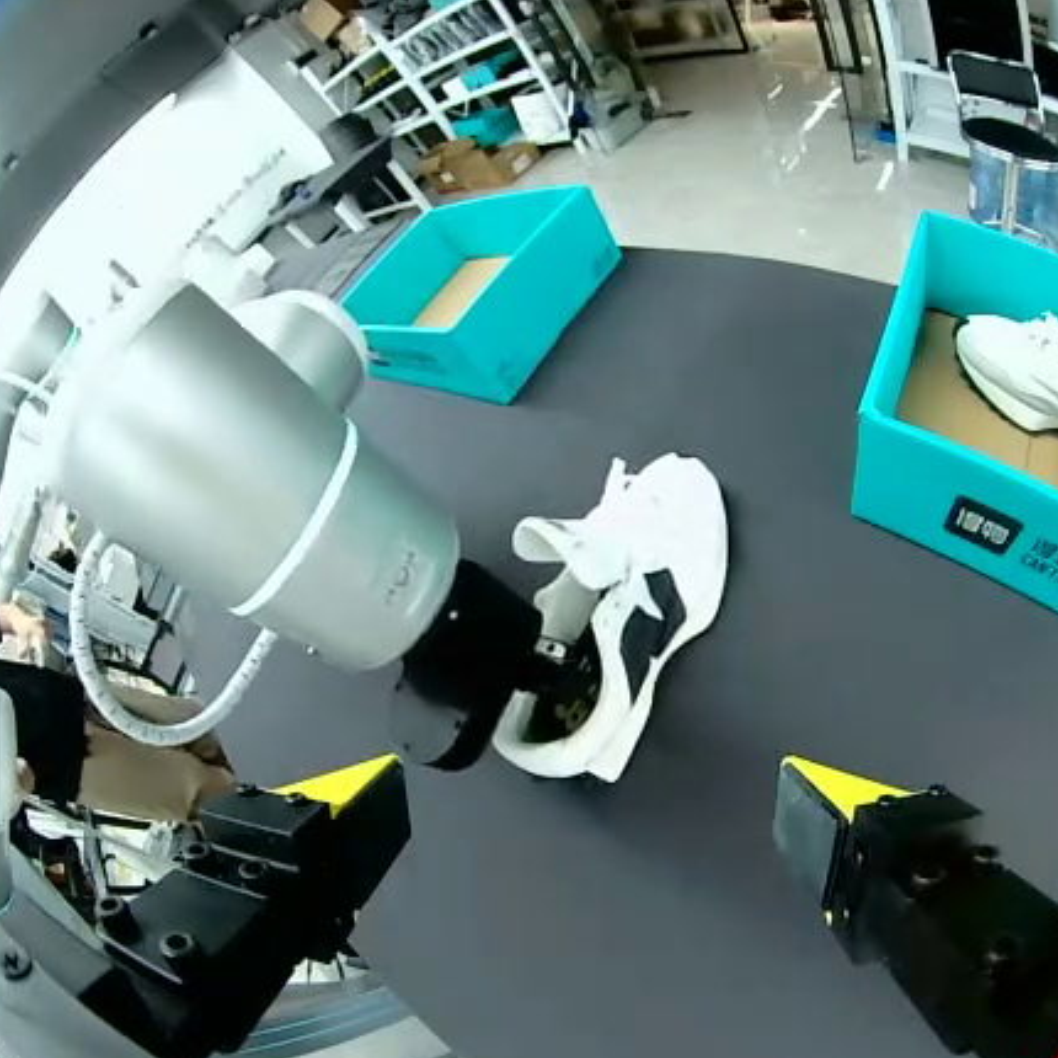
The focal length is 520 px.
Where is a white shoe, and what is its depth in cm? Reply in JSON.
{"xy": [640, 586], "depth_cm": 38.6}
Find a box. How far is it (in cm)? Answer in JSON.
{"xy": [532, 262], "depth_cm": 53.7}
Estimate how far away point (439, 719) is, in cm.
27.5
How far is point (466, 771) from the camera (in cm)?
46.5
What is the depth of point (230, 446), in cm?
14.2
